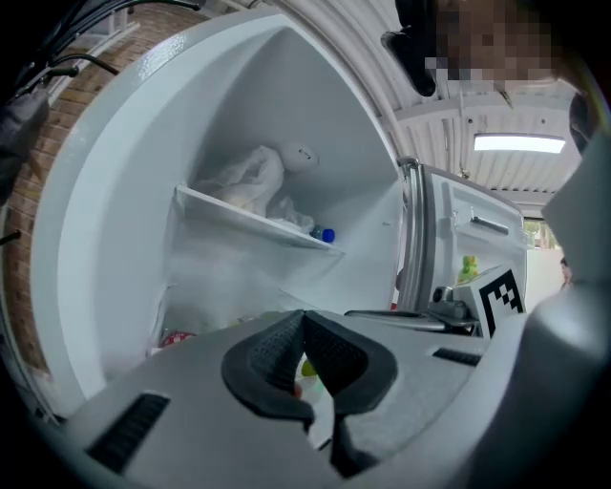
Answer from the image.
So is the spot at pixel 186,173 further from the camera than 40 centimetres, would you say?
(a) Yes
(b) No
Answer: (b) No
